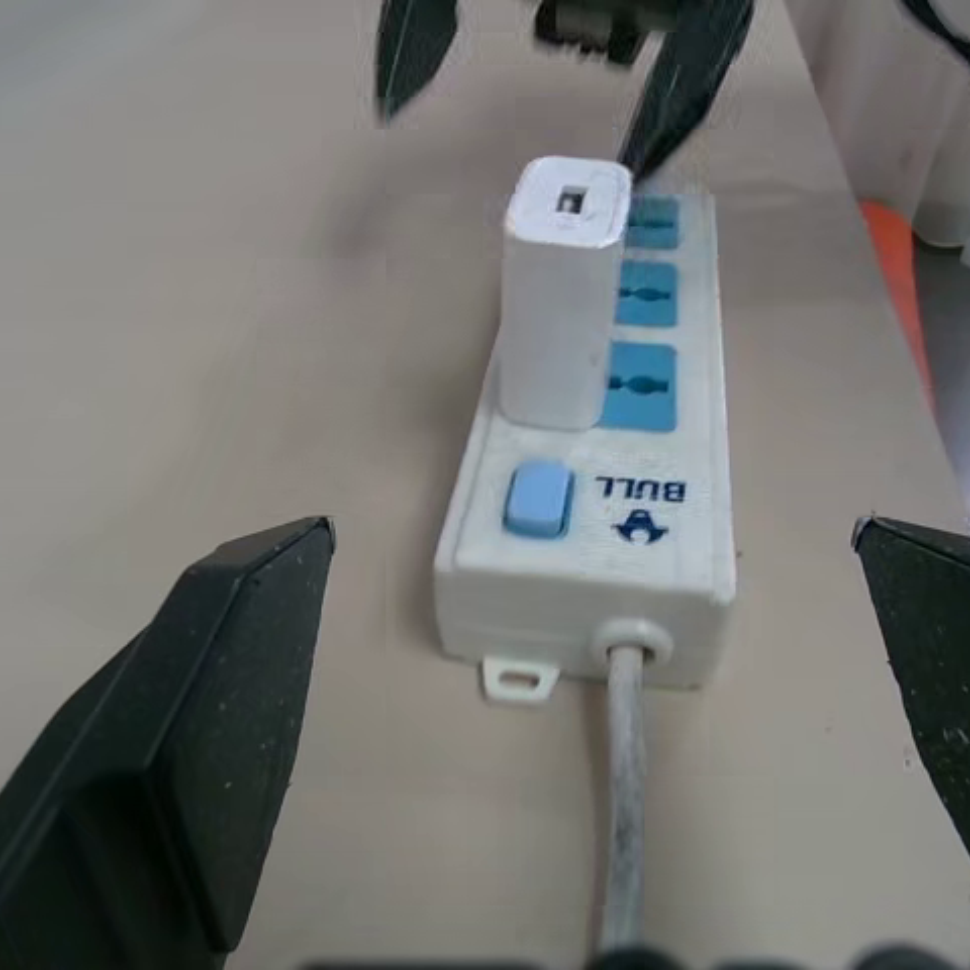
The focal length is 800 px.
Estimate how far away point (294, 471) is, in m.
0.214
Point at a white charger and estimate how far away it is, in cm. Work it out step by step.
Position in the image: (562, 294)
Opposite edges: (536, 427), (574, 159)
Size in pixels = √((574 - 536)² + (427 - 159)²) = 271 px
Real size ≈ 5.7 cm
Depth = focal length × real size / size in pixels = 800 × 5.7 / 271 = 16.8 cm
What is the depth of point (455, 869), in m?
0.142
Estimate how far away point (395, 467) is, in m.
0.216
